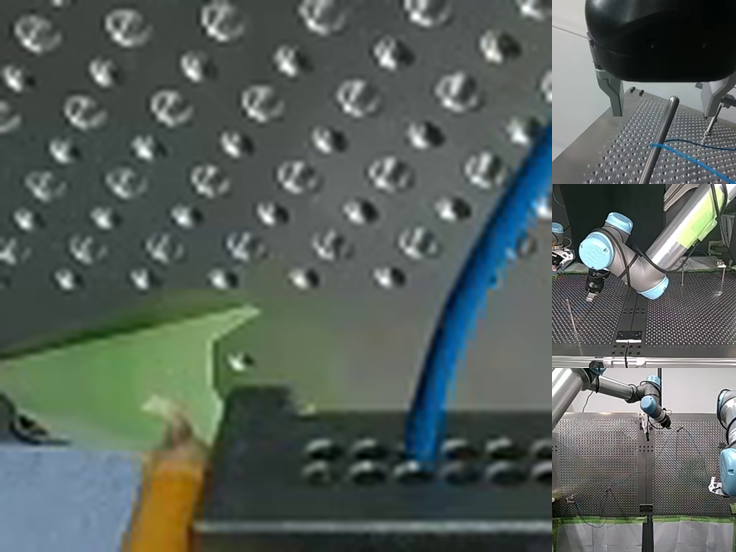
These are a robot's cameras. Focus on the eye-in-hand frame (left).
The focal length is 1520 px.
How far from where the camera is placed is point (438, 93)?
278mm

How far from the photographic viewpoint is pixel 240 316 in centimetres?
35.0

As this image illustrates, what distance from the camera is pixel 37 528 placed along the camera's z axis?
483mm

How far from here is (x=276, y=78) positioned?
28.8 cm

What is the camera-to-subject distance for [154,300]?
35.6 cm

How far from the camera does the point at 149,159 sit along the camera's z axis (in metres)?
0.32

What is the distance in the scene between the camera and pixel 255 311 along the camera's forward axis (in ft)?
1.14

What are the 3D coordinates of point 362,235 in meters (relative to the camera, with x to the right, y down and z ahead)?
(0.018, -0.008, 0.316)

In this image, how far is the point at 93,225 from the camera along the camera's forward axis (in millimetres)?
340

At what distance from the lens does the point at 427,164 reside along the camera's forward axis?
29.3 cm

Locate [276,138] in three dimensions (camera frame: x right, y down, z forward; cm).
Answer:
(0.0, -2.7, 30.1)

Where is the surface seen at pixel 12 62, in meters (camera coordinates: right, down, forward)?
(-0.051, -0.042, 0.307)

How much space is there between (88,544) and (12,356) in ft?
0.36
